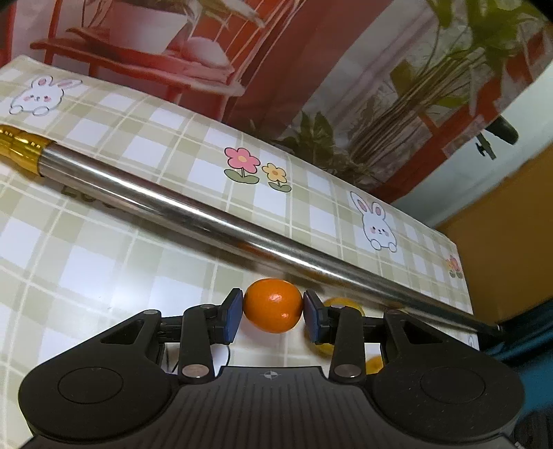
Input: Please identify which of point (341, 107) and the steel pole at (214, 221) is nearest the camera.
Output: steel pole at (214, 221)
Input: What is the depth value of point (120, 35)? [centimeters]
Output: 26.7
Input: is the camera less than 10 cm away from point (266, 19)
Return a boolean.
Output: false
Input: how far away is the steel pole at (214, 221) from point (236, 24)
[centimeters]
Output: 32.4
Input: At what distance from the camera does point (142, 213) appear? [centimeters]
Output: 16.0
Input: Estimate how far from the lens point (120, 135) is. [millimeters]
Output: 194
